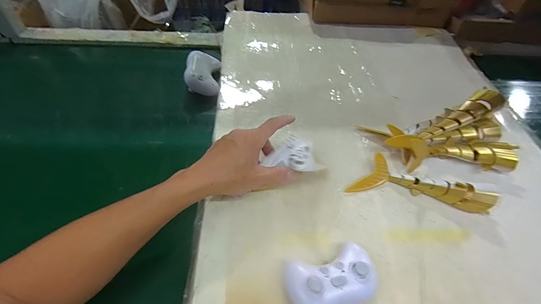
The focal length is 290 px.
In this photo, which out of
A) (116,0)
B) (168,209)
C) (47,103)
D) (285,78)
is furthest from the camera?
(116,0)

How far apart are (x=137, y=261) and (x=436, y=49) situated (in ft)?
2.609

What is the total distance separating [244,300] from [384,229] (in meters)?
0.223

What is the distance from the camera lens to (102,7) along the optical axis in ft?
2.894

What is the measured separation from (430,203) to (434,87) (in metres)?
0.304

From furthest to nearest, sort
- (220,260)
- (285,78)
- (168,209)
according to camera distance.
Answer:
(285,78)
(220,260)
(168,209)

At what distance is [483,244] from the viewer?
42.0 centimetres

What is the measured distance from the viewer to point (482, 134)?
0.503 m

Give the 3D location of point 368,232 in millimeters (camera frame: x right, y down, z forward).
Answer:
(143, 117, 423)

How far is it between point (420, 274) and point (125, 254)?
37.6 cm

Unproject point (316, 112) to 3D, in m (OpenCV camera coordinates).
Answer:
(0.092, -0.078, 0.578)

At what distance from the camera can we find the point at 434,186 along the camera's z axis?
453 mm

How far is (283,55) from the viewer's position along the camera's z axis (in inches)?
27.14

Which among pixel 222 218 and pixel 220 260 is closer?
pixel 220 260

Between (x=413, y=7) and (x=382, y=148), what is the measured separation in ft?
1.569

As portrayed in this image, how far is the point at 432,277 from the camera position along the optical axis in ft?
1.269

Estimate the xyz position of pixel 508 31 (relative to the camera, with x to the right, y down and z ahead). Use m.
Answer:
(0.601, -0.303, 0.734)

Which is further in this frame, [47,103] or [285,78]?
[47,103]

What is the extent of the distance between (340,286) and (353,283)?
0.018 metres

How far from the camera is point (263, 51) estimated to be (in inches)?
27.42

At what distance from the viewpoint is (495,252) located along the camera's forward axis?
41.5 cm

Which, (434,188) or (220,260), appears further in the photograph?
(434,188)

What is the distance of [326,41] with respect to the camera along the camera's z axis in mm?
739
